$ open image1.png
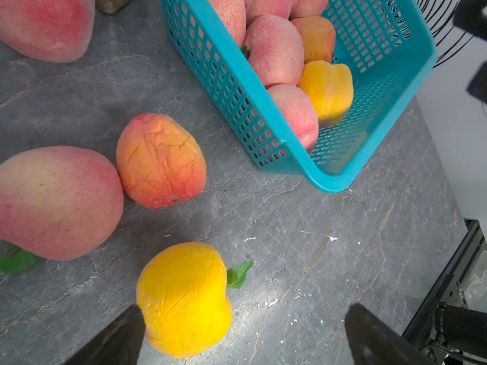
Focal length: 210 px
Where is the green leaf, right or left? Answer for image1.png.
left
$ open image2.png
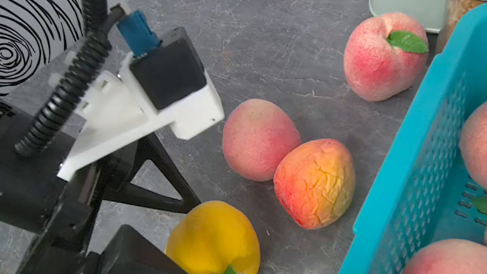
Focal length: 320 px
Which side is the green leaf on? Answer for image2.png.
right
